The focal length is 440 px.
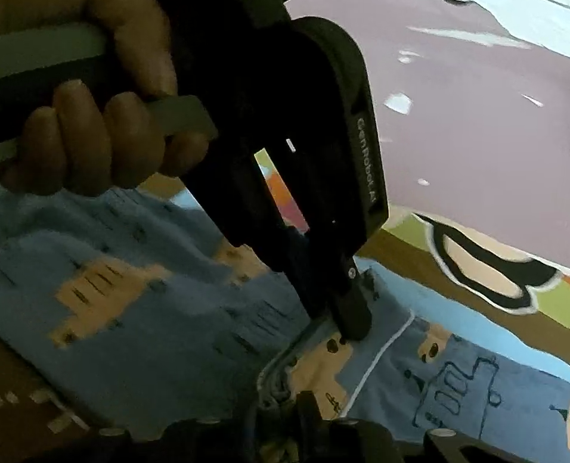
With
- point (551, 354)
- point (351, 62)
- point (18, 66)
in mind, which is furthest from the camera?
point (551, 354)

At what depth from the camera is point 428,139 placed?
0.500 m

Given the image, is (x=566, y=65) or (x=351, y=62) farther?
(x=566, y=65)

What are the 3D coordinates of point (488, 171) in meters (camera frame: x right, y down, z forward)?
(0.237, -0.076, 0.485)

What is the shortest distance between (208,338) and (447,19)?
0.436m

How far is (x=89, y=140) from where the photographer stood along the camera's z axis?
128 mm

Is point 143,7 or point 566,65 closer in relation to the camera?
point 143,7

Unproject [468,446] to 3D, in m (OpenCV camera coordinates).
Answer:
(0.038, 0.042, 0.077)

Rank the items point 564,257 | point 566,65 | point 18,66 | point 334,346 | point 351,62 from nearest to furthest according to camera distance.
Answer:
point 18,66 → point 351,62 → point 334,346 → point 566,65 → point 564,257

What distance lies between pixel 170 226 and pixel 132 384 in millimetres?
140

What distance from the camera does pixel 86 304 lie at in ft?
0.776

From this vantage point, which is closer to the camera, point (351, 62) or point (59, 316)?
point (351, 62)

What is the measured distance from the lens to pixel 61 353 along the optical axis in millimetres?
204

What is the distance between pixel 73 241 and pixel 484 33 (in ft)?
1.523

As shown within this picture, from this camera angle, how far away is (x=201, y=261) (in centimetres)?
29.3

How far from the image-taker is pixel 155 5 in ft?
0.435

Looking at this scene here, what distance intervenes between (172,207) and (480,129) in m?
0.357

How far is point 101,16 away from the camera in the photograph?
5.03 inches

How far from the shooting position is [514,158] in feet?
1.538

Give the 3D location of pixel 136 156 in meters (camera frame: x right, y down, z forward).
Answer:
(-0.048, -0.026, 0.140)

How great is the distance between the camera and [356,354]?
21.4 cm

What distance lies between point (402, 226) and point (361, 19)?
0.254 meters

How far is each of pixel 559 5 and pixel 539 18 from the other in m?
0.033
